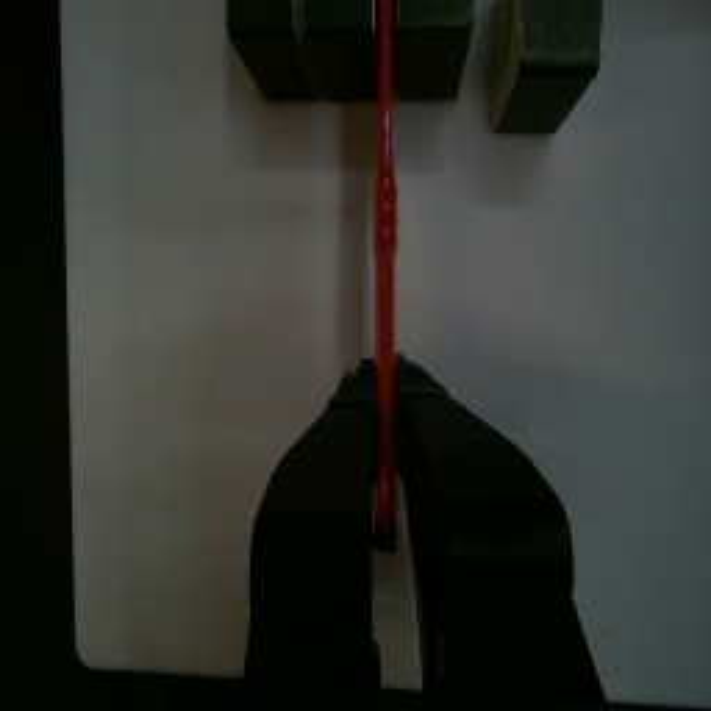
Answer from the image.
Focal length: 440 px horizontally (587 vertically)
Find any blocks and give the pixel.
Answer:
<293, 43>
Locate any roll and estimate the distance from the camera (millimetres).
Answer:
Not found
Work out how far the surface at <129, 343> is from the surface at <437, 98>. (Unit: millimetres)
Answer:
About 137 mm
